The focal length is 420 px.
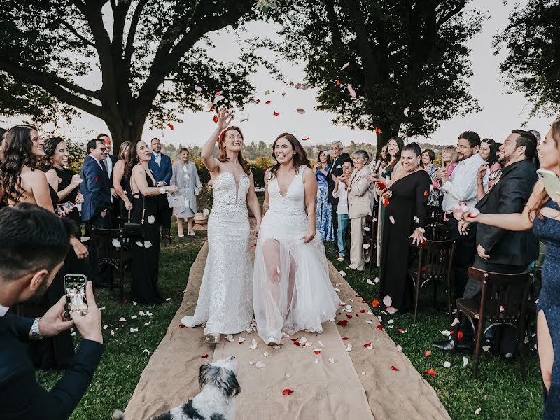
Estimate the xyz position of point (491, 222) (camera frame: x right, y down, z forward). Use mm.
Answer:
(1473, 85, 2970)

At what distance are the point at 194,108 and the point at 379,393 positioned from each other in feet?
47.4

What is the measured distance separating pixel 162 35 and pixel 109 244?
10.7 metres

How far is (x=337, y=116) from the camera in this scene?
2002cm

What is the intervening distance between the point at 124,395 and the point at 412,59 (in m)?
15.8

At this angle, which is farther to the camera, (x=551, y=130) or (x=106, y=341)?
(x=106, y=341)

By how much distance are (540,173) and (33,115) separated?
52.3 feet

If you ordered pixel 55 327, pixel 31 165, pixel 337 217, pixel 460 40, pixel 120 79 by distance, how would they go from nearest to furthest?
1. pixel 55 327
2. pixel 31 165
3. pixel 337 217
4. pixel 120 79
5. pixel 460 40

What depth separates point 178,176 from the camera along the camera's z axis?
35.7 feet

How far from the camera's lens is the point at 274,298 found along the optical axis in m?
4.61

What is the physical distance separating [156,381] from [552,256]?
124 inches

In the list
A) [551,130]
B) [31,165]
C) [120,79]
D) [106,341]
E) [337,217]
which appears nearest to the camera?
[551,130]

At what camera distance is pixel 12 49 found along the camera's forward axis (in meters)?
12.0

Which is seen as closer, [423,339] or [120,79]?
[423,339]

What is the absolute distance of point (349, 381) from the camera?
12.1 feet

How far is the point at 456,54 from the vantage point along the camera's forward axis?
1688 centimetres

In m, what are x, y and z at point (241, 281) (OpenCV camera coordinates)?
(-0.44, 0.82, 4.88)

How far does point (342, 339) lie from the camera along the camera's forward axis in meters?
4.66

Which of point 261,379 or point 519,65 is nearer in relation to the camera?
point 261,379

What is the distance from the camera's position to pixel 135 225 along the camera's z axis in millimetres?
5368

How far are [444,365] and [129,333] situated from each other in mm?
3349

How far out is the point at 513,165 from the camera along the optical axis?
389 cm

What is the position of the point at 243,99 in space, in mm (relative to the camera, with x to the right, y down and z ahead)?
(-1316, -4020, 15410)
